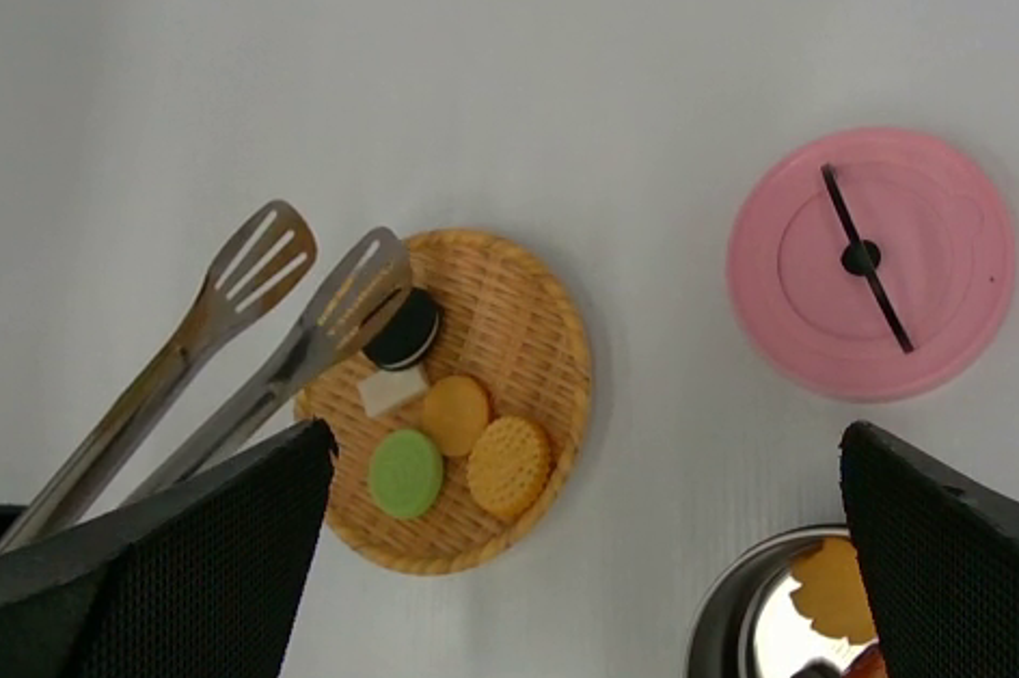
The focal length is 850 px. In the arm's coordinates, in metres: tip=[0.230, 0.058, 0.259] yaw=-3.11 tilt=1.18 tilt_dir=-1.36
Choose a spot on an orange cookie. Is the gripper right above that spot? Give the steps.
Orange cookie: pixel (510, 458)
Spot straight below the gripper: (808, 500)
Gap right in the picture ≈ -0.133 m
Gap up in the picture ≈ 0.021 m
Picture right, in the arm's axes = (cos(yaw), sin(yaw)) = (cos(-3.11), sin(-3.11)) = (-1.000, -0.032)
Picture up, in the arm's axes = (-sin(yaw), cos(yaw)) = (0.032, -1.000)
Move = gap right × picture right + gap up × picture up = -0.133 × (-1.000, -0.032) + 0.021 × (0.032, -1.000) = (0.134, -0.017) m
Target = tip + move = (0.230, 0.058) + (0.134, -0.017) = (0.364, 0.041) m
Length of the move = √(0.134² + (-0.017)²) = 0.135 m
Lined up (within 0.02 m)? 0.135 ≥ 0.02, so no
